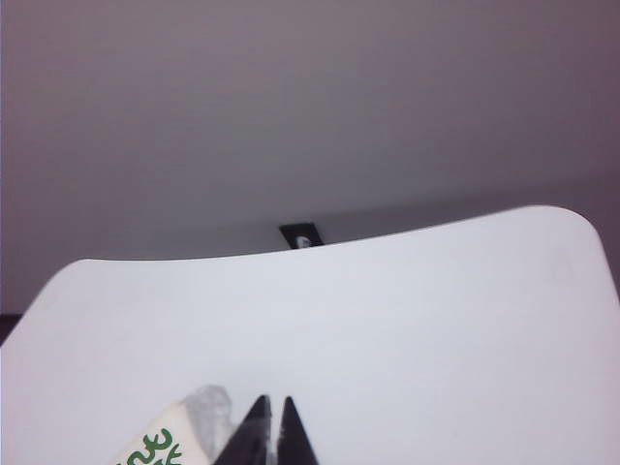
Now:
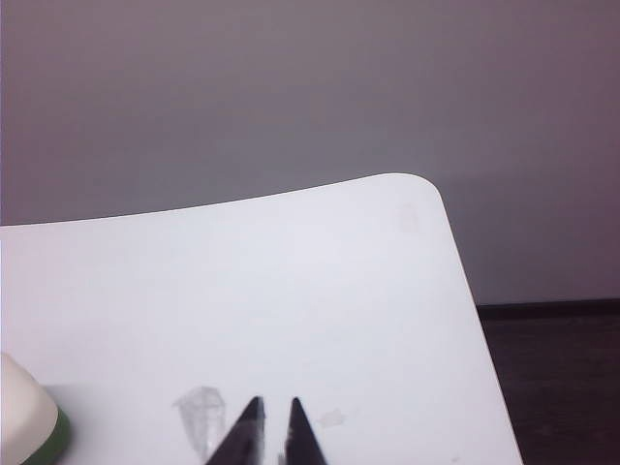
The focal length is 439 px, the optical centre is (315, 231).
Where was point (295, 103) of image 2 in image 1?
[422, 111]
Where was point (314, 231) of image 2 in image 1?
[452, 277]
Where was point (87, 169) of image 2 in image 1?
[230, 184]
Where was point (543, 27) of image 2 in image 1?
out of view
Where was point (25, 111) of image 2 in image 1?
[177, 140]
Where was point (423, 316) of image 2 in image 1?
[579, 391]
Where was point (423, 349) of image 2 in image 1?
[579, 430]
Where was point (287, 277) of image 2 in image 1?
[426, 331]
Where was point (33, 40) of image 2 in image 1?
[179, 79]
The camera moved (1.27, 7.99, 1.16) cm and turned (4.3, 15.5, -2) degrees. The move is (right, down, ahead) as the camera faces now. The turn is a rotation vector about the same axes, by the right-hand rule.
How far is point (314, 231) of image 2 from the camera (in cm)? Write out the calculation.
Match in image 1: (452, 277)
Lens distortion: small
Without the rotation = (452, 277) rotated by (-4.3, -15.5, 2) degrees = (328, 311)
Shift in y = 311 - 231 = 80 px
Pixels from centre = 311 - 231 = 80 px
Depth = (focal length · move down - pixels from centre · move ahead) / shift = (439 · 7.99 - 80 · 1.16) / 80 = (3507.61 - 92.8) / 80 = 3414.81 / 80 = 42.7 cm
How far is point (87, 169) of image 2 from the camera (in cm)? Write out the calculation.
Match in image 1: (230, 184)
Lens distortion: small
Without the rotation = (230, 184) rotated by (-4.3, -15.5, 2) degrees = (99, 209)
Shift in y = 209 - 169 = 40 px
Pixels from centre = 209 - 231 = -22 px
Depth = (focal length · move down - pixels from centre · move ahead) / shift = (439 · 7.99 - (-22) · 1.16) / 40 = (3507.61 - (-25.52)) / 40 = 3533.13 / 40 = 88.3 cm
